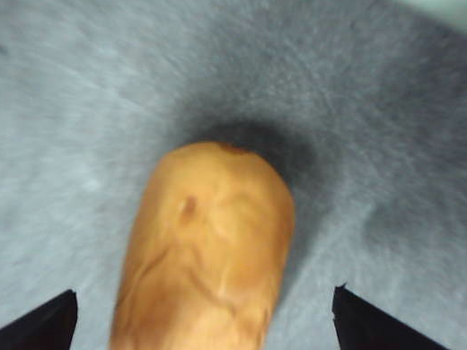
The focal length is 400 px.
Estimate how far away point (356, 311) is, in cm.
10.5
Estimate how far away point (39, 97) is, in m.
0.150
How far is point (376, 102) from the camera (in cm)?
13.6
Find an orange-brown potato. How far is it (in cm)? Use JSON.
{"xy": [204, 264], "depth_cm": 10.9}
